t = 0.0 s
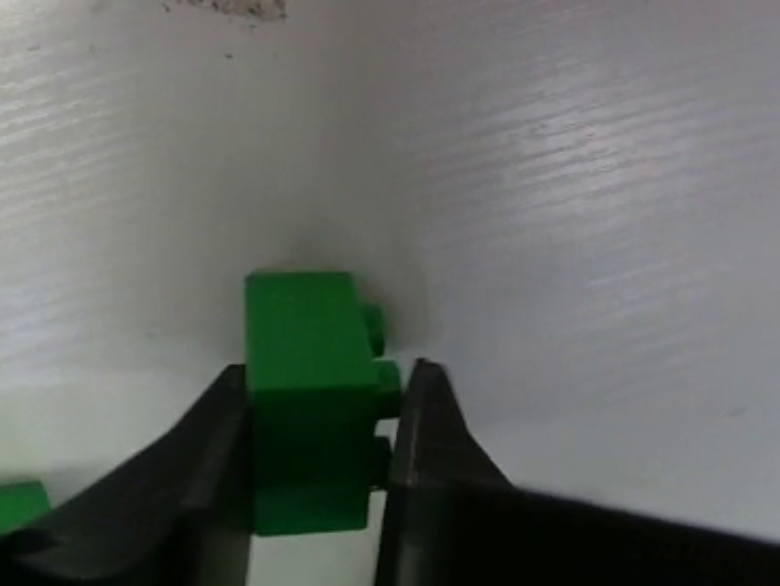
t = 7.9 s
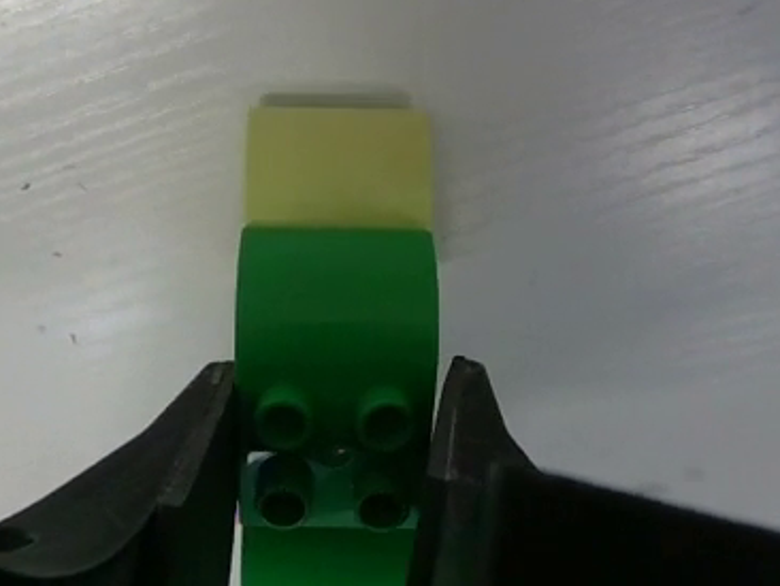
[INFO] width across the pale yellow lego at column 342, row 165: 2.2 cm
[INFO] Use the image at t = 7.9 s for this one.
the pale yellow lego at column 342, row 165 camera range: 14.3 cm
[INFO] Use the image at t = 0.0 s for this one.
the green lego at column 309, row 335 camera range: 13.3 cm
